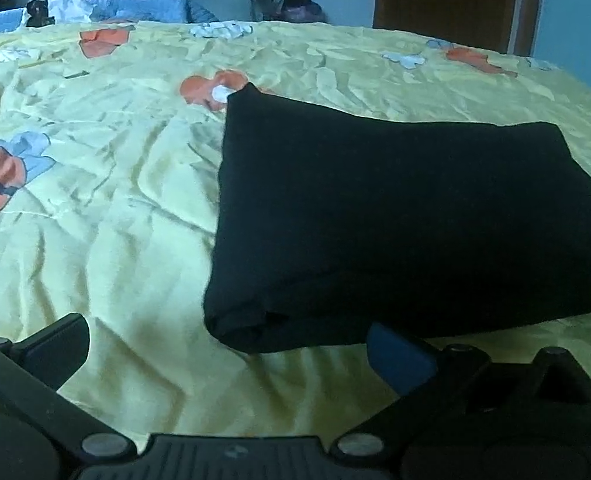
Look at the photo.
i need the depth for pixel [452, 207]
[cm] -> 21.2
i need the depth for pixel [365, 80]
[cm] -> 46.1
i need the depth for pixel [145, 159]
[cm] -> 28.4
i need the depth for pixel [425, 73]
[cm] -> 50.4
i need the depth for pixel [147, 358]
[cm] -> 16.4
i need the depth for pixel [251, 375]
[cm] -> 16.3
